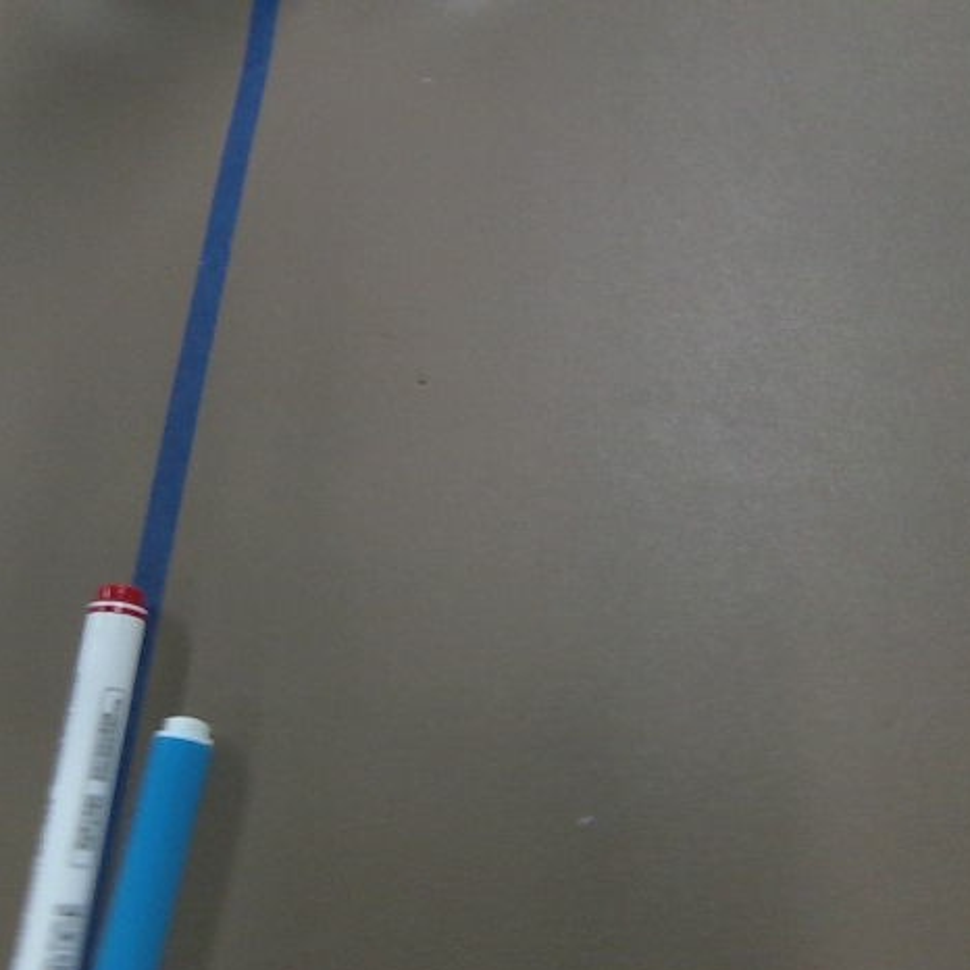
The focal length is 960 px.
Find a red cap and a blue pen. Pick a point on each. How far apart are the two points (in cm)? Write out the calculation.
Red cap: pixel (117, 592), depth: about 26.7 cm
Blue pen: pixel (136, 931), depth: about 23.1 cm
Gap in the image plane: about 8.0 cm
Depth gap = 26.7 - 23.1 = 3.6 cm
Distance = sqrt(gap in the image plane^2 + depth gap^2) = sqrt(8.0^2 + 3.6^2) = 8.8 cm
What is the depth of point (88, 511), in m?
0.291
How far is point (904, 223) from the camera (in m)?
0.309
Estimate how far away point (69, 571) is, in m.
0.284
